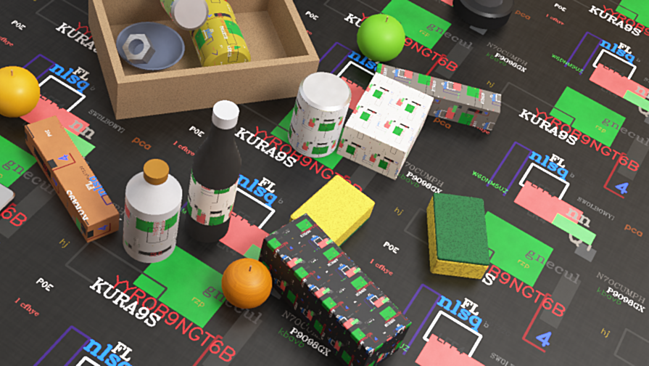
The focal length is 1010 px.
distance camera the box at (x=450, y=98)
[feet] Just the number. 5.0
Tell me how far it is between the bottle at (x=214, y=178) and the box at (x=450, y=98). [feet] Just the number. 1.5
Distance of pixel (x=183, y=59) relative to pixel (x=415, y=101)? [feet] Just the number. 1.2
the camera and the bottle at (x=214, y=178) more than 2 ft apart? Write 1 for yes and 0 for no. 1
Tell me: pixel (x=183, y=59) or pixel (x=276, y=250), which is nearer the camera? pixel (x=276, y=250)
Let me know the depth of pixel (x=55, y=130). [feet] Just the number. 4.5
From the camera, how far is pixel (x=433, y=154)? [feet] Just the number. 5.0
